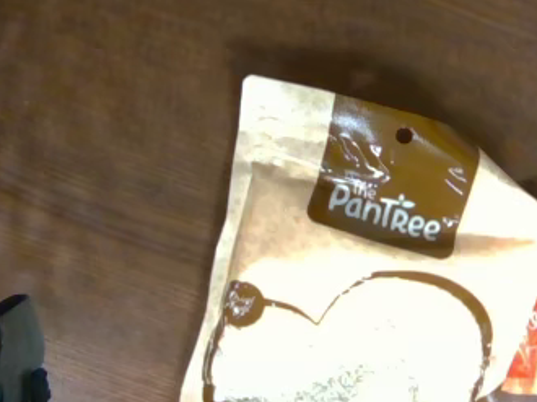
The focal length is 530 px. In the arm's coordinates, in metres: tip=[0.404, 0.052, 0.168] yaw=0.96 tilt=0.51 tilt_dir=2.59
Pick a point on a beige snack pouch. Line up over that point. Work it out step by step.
Beige snack pouch: at (386, 244)
Spot straight below the gripper: (314, 223)
Gap right in the image ≈ 0.034 m
Gap up in the image ≈ -0.010 m
Image right, in the arm's axes = (cos(yaw), sin(yaw)) = (cos(0.96), sin(0.96)) = (0.574, 0.819)
Image up, in the arm's axes = (-sin(yaw), cos(yaw)) = (-0.819, 0.574)
Move = gap right * image right + gap up * image up = 0.034 * (0.574, 0.819) + (-0.010) * (-0.819, 0.574) = (0.028, 0.022) m
Target = tip + move = (0.404, 0.052) + (0.028, 0.022) = (0.432, 0.074) m
Length of the move = sqrt(0.028^2 + 0.022^2) = 0.036 m
Lined up before the move (within 0.02 m)? 0.036 >= 0.02, so no
